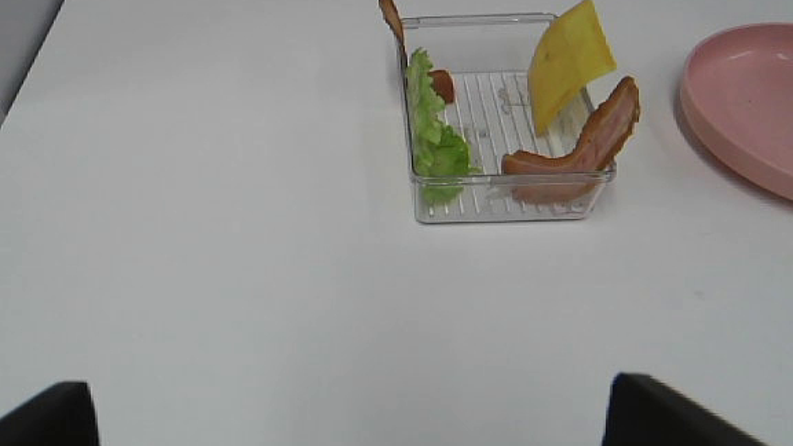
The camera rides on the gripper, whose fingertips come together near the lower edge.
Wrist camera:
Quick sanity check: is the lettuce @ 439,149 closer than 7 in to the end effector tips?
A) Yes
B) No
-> B) No
